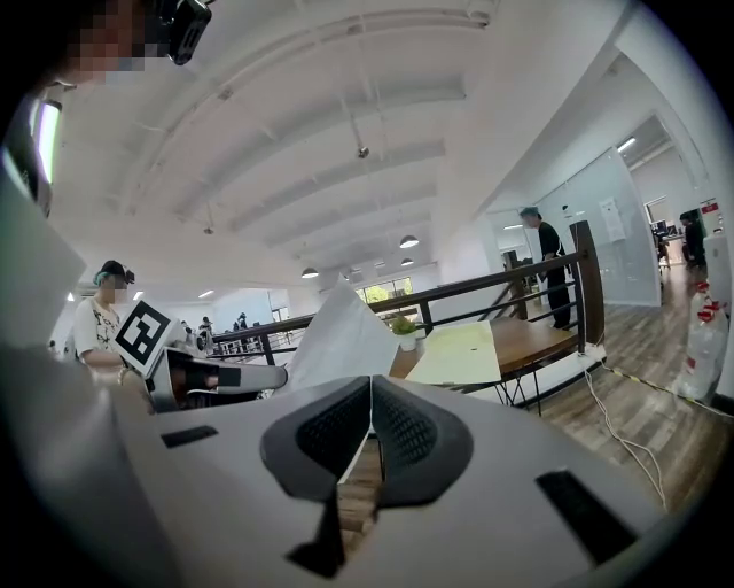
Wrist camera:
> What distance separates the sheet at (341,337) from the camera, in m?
The camera is separated from the sheet at (341,337) by 0.21 metres.
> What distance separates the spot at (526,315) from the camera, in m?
The camera is separated from the spot at (526,315) by 2.16 metres.
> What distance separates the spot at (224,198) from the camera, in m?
The camera is separated from the spot at (224,198) by 2.69 metres.
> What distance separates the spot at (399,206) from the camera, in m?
The camera is separated from the spot at (399,206) by 4.57 metres.
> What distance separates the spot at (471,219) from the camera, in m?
The camera is separated from the spot at (471,219) by 3.27 metres.
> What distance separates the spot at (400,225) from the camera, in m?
The camera is separated from the spot at (400,225) by 5.56 metres.
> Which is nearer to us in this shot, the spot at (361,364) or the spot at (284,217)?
Of the spot at (361,364) and the spot at (284,217), the one in front from the camera's view is the spot at (361,364).
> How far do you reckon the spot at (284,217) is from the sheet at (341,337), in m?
The direct distance between the spot at (284,217) and the sheet at (341,337) works out to 4.81 metres.
